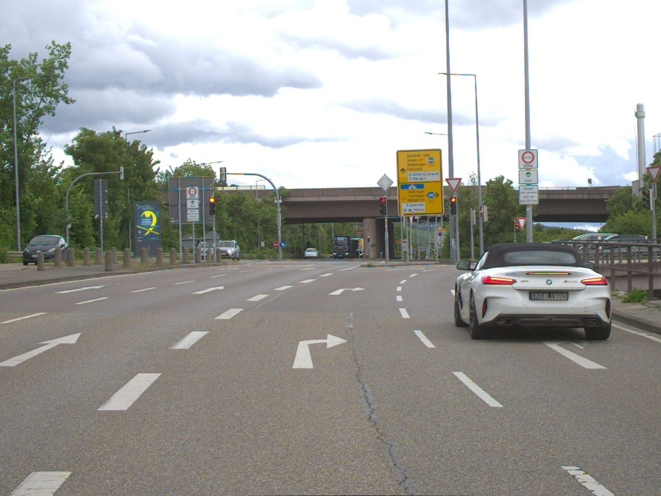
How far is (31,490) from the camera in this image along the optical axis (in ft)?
27.0

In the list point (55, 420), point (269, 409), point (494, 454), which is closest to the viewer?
point (494, 454)

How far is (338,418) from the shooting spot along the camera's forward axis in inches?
448

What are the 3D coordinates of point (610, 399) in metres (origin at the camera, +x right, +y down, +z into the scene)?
(2.51, 1.35, 12.67)

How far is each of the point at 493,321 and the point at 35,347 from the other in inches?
230

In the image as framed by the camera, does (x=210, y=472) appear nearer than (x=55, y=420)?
Yes

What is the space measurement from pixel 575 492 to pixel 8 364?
8886 millimetres

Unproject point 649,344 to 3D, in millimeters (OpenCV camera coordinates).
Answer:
(4268, 1276, 18891)

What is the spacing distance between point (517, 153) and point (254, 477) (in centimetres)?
3536

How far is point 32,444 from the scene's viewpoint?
995cm

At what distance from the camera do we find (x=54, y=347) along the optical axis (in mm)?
17810

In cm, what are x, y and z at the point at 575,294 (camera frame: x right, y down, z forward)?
(311, 58, 1790)

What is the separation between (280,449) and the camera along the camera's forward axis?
972 cm

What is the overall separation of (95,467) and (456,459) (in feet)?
7.75

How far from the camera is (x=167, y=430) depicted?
1059 cm

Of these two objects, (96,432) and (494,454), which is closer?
(494,454)

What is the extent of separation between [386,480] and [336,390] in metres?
4.78

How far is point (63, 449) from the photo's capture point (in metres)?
9.74

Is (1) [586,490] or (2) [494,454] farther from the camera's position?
(2) [494,454]

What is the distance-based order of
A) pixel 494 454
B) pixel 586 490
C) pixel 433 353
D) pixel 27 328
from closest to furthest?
pixel 586 490
pixel 494 454
pixel 433 353
pixel 27 328

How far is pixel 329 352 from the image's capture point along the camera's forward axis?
17.4 meters

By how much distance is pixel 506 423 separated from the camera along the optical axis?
11.1m

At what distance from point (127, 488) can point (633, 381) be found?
23.8 feet
